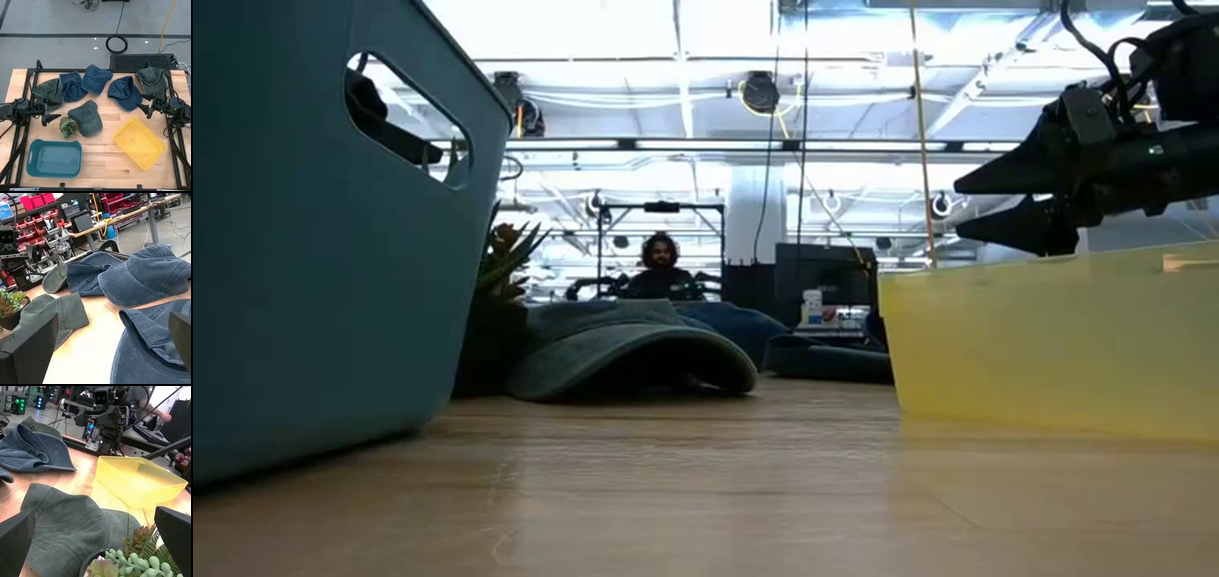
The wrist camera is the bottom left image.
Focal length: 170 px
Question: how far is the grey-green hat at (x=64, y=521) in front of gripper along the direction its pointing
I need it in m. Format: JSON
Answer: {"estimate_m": 0.129}

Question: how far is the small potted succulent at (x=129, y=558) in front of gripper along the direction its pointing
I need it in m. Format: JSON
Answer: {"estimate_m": 0.028}

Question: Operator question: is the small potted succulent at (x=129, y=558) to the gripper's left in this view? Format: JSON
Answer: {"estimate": false}

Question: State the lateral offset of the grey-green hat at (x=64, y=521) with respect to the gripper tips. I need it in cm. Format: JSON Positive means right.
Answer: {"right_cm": -2.9}

